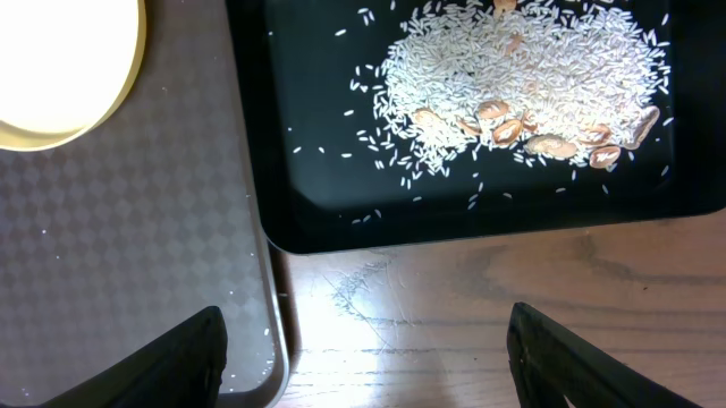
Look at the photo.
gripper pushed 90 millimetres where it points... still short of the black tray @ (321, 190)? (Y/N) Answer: Y.
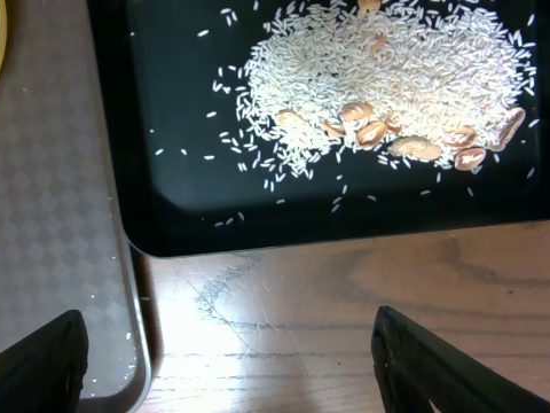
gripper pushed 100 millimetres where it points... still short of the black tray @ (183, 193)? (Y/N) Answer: Y.
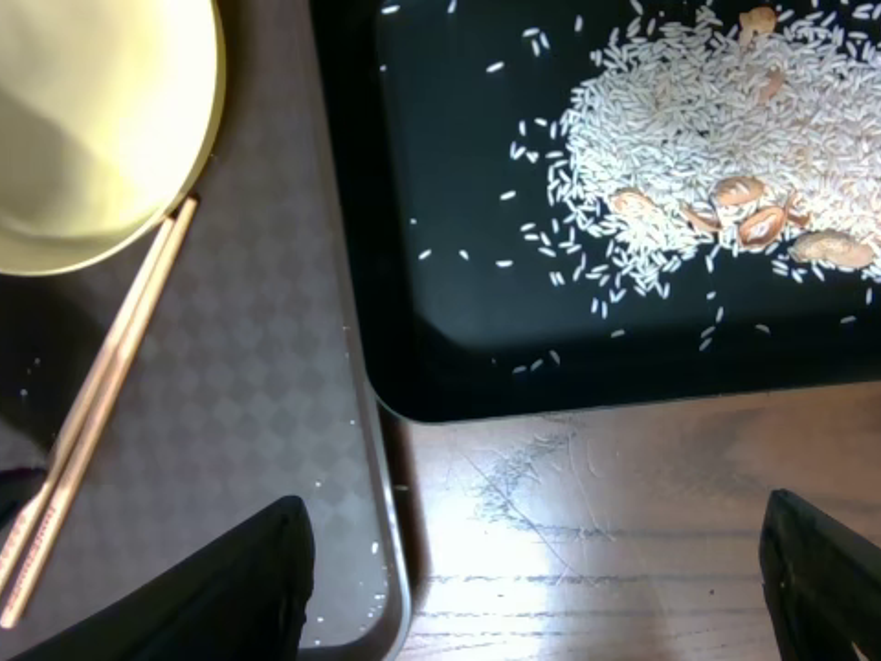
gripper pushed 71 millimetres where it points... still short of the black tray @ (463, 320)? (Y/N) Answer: Y.
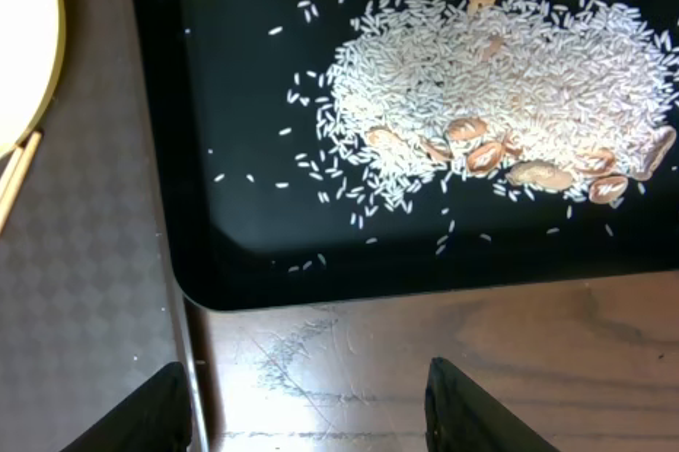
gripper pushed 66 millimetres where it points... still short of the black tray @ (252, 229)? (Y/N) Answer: Y.
